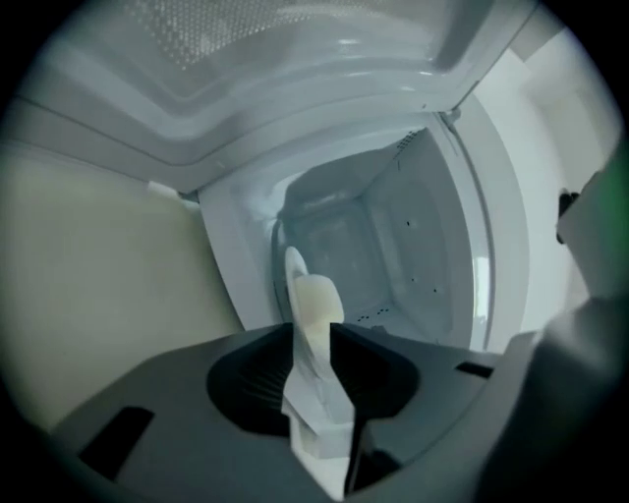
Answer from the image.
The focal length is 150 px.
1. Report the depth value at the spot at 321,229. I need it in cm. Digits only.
32.1
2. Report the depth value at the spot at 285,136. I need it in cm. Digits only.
7.8
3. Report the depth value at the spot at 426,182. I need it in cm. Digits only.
12.3
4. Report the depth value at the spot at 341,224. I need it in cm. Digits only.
32.0
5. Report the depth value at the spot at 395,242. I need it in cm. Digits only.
24.6
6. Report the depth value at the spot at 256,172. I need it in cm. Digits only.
10.0
